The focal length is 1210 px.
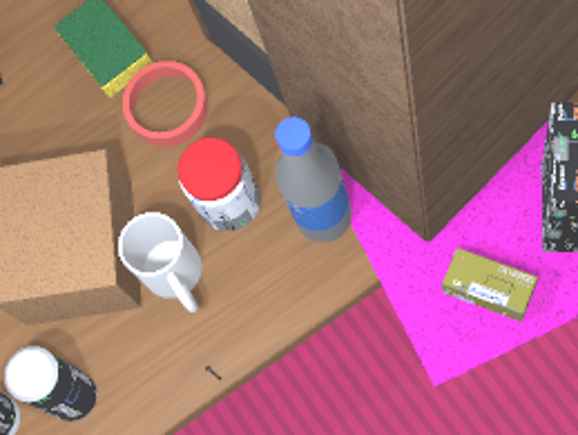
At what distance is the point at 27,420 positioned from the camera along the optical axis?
1249mm

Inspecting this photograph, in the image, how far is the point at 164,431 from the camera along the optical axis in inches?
48.23

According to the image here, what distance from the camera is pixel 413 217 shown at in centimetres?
119.6

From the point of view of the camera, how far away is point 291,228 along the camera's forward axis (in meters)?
1.272

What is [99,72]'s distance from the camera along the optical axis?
1320 mm

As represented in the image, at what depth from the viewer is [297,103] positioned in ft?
3.937

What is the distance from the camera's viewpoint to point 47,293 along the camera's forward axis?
1183 millimetres
